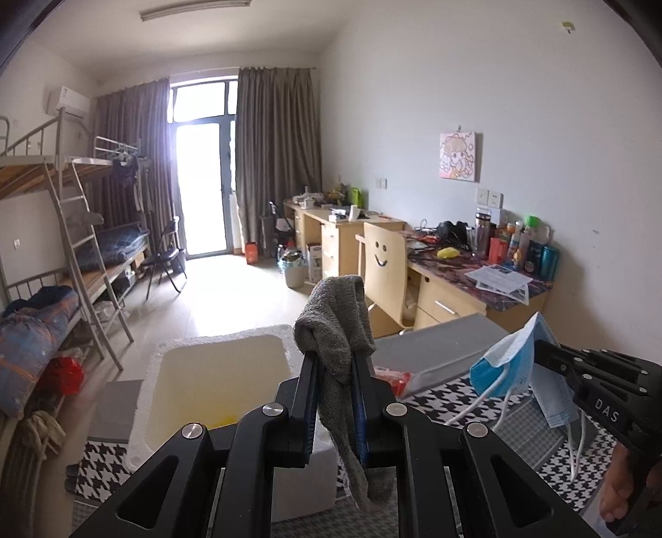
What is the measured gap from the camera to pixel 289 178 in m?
3.551

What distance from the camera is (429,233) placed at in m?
1.477

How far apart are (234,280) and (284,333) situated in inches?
105.20

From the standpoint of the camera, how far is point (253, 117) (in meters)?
3.069

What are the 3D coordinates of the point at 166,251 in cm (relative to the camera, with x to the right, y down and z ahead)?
(-188.3, -23.1, 261.5)

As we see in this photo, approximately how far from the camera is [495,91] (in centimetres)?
97.0

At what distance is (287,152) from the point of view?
3.414 meters

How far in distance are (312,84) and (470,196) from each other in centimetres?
310.5

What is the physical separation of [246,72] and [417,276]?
3.584 m

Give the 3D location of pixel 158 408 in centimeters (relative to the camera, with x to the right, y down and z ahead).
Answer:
(-16.5, 12.8, 18.7)

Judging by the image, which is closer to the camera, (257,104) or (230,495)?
(230,495)

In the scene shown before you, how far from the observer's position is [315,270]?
2598 mm

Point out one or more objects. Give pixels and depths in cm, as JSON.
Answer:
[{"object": "white foam box", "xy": [219, 378], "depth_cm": 28.0}, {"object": "cluttered desk", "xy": [473, 279], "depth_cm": 87.4}, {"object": "grey sock", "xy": [337, 335], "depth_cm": 10.5}]

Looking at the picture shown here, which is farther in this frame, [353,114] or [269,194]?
[269,194]

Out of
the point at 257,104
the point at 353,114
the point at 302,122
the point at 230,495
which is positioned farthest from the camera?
the point at 302,122

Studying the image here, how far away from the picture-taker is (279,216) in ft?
10.372

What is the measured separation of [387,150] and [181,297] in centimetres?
239.0

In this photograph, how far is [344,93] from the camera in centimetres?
257.2
